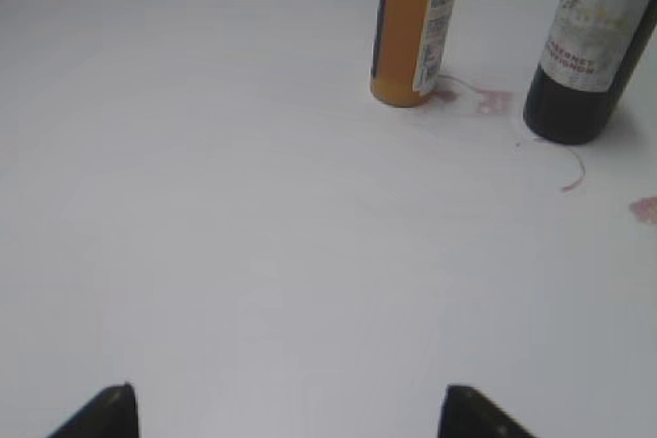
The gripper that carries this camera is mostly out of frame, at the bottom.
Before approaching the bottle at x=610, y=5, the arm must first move 19cm right and 8cm up.
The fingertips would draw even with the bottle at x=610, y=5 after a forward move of 31cm.
